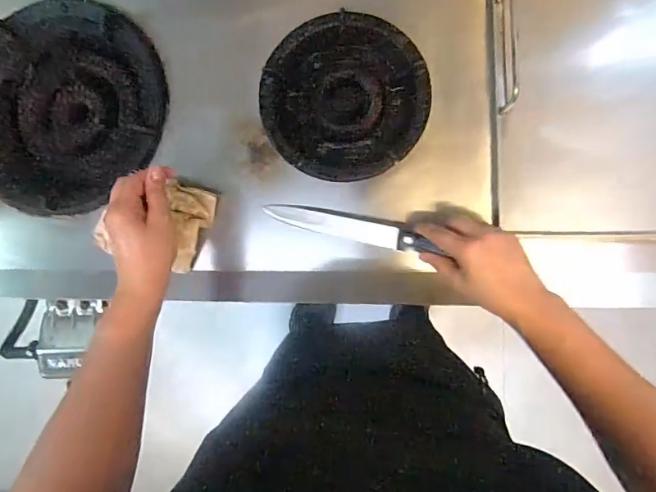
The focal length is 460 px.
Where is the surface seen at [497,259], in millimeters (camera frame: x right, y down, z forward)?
(166, 12, 455)

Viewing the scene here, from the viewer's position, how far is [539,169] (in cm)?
57.3

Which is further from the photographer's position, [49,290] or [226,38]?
[49,290]

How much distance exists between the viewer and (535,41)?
561 mm

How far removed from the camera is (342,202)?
66.1 cm

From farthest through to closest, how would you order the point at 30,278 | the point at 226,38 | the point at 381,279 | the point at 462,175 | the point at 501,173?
the point at 30,278, the point at 381,279, the point at 226,38, the point at 462,175, the point at 501,173

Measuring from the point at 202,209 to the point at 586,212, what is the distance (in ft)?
1.543

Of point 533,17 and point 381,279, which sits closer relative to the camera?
point 533,17

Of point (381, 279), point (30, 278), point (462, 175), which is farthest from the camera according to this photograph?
point (30, 278)

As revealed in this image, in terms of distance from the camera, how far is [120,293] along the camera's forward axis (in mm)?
432

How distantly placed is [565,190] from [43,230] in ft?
5.520

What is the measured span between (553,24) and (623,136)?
0.165 metres

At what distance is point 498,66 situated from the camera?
53.5 centimetres

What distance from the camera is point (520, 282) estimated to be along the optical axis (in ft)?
1.498

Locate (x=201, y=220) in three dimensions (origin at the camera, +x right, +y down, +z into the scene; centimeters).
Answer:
(-15.5, -3.3, 56.1)

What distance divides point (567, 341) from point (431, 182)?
0.856 ft

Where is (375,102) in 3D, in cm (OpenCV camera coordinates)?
(6.1, -18.3, 56.8)

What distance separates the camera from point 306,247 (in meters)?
0.770

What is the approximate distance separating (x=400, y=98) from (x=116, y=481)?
49.2 centimetres

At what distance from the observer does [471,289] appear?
470 mm

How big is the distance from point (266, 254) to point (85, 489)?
41.9cm

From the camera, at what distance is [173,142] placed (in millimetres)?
606
